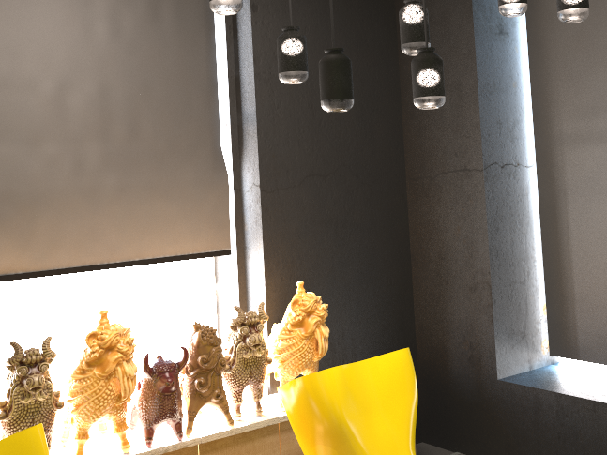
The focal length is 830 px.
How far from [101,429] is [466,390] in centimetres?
215

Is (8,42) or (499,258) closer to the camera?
(8,42)

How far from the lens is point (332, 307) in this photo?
5041 mm

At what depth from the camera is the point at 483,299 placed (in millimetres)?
4897

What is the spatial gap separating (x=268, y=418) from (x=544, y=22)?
2.77m

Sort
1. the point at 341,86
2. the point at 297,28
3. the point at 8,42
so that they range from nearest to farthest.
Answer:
the point at 341,86
the point at 297,28
the point at 8,42

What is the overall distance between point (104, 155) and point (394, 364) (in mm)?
1867

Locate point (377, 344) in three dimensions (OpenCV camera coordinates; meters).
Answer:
(0.46, 0.72, 5.24)

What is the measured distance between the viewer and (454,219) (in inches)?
198

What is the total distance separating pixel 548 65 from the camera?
4.85 m

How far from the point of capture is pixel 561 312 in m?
4.97

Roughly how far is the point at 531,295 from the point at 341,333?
1.16 metres

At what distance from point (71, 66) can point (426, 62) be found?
212 centimetres

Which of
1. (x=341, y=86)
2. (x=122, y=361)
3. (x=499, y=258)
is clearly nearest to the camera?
(x=341, y=86)

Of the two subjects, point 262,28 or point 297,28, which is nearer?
point 297,28

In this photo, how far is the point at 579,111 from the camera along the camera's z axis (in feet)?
15.4

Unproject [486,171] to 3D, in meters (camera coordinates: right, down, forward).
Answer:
(1.07, -0.33, 4.81)

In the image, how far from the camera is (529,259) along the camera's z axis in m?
5.02

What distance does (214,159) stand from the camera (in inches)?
190

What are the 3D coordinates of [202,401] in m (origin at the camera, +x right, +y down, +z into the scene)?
(-0.48, 0.82, 4.10)

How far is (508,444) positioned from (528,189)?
4.86 ft

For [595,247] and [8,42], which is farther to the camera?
[595,247]

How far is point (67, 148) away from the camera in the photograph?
14.2ft
